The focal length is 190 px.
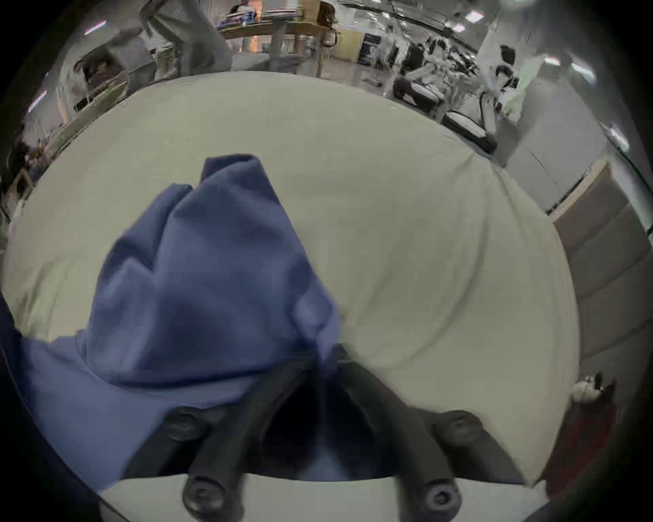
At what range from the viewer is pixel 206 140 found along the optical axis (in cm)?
16.8

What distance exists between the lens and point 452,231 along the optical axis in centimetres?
16.4

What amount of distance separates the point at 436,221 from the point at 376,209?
0.07 m

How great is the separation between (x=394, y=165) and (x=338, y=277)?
156mm

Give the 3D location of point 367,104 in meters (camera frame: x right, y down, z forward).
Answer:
(0.081, -0.312, 0.299)

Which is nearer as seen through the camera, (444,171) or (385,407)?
(385,407)

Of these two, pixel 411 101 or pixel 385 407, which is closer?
pixel 385 407

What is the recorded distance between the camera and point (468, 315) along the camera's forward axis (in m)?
0.13

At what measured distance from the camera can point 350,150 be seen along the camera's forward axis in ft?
0.63

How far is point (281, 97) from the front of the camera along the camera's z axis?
254 mm

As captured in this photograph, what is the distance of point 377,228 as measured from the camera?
0.14 metres

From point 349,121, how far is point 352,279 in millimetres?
243

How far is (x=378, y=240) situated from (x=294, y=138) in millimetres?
150

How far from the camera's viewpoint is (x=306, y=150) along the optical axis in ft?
0.58

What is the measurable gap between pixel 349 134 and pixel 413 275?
19.2 centimetres

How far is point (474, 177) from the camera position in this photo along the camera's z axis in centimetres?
24.7

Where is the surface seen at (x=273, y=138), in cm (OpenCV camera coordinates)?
(-5.8, -13.5, 18.0)

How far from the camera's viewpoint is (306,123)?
208 mm

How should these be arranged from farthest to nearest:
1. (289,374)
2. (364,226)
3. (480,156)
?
(480,156)
(364,226)
(289,374)

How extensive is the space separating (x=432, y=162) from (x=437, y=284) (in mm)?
194

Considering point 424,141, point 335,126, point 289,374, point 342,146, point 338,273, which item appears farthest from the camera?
point 424,141

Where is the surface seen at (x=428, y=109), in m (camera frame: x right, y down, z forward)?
(1.468, -2.187, 1.974)
